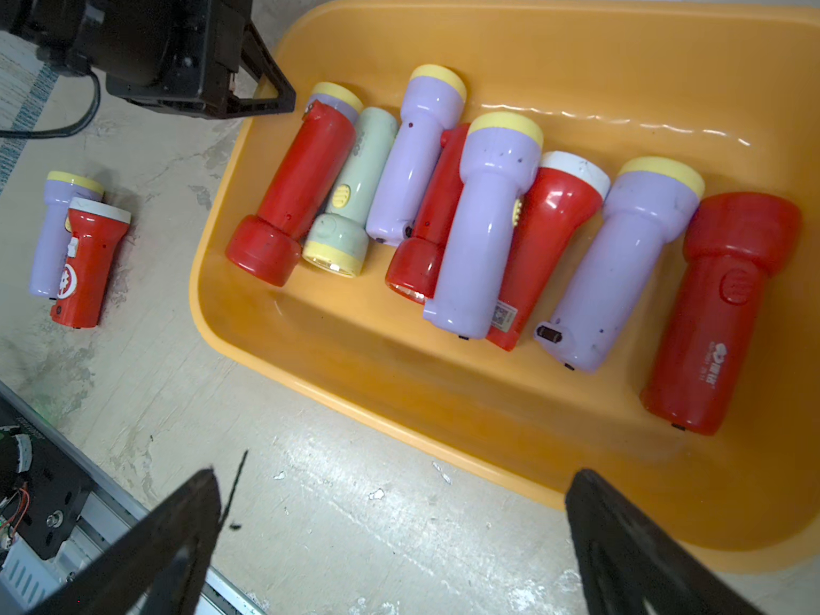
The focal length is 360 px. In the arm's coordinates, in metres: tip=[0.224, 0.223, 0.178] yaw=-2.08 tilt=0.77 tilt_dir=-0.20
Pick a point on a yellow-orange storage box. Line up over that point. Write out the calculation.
Yellow-orange storage box: pixel (665, 56)
Spot straight below the gripper: (449, 449)
Offset right in the picture ≈ 0.132 m
Offset up in the picture ≈ 0.205 m
Picture right, in the arm's axes = (cos(yaw), sin(yaw)) = (cos(-2.08), sin(-2.08)) = (-0.487, -0.873)
Picture up, in the arm's axes = (-sin(yaw), cos(yaw)) = (0.873, -0.487)
Move = offset right * picture right + offset up * picture up = 0.132 * (-0.487, -0.873) + 0.205 * (0.873, -0.487) = (0.115, -0.215) m
Goal = tip + move = (0.224, 0.223) + (0.115, -0.215) = (0.339, 0.008) m
Distance to move = sqrt(0.115^2 + (-0.215)^2) = 0.244 m
Lined up already (within 0.02 m)? 0.244 >= 0.02, so no
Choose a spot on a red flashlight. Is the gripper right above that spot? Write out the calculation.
Red flashlight: pixel (92, 267)
Spot straight below the gripper: (449, 449)
Offset right in the picture ≈ -0.348 m
Offset up in the picture ≈ 0.133 m
Picture right, in the arm's axes = (cos(yaw), sin(yaw)) = (cos(-2.08), sin(-2.08)) = (-0.487, -0.873)
Picture up, in the arm's axes = (-sin(yaw), cos(yaw)) = (0.873, -0.487)
Move = offset right * picture right + offset up * picture up = -0.348 * (-0.487, -0.873) + 0.133 * (0.873, -0.487) = (0.286, 0.239) m
Goal = tip + move = (0.224, 0.223) + (0.286, 0.239) = (0.510, 0.462) m
Distance to move = sqrt(0.286^2 + 0.239^2) = 0.373 m
Lined up (within 0.02 m)? 0.373 >= 0.02, so no
